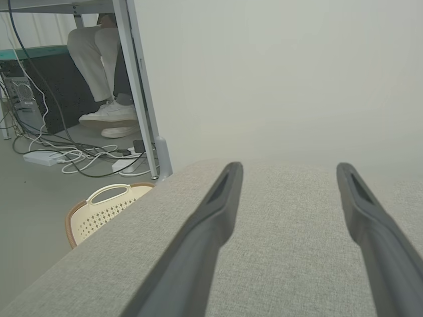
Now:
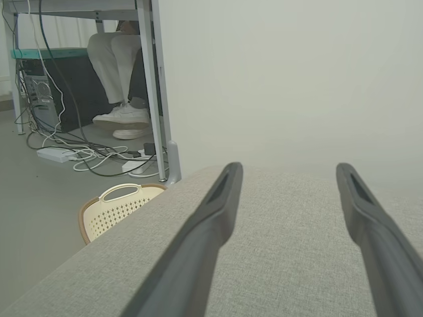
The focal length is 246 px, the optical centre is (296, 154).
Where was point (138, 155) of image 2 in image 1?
[128, 153]
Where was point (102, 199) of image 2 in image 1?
[90, 202]
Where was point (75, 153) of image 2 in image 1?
[63, 155]
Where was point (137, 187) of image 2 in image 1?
[126, 187]
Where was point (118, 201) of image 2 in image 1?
[107, 203]
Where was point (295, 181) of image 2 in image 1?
[288, 173]
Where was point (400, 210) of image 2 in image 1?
[402, 198]
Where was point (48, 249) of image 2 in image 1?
[39, 256]
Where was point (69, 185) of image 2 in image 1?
[59, 189]
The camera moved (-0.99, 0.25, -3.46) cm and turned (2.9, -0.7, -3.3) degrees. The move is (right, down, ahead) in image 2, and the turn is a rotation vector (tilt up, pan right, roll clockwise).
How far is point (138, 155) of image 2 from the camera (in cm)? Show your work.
In image 1: (128, 153)
Lens distortion: small
With the camera's turn undone = (128, 153) rotated by (-2.9, 0.7, 3.3) degrees = (132, 156)
Disparity in x = 132 - 138 = -6 px, too small to triangulate
Estimated depth ≈ 126.4 cm
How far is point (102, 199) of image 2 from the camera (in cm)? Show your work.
In image 1: (90, 202)
Lens distortion: too large to triangulate
Estimated depth ≈ 72.8 cm
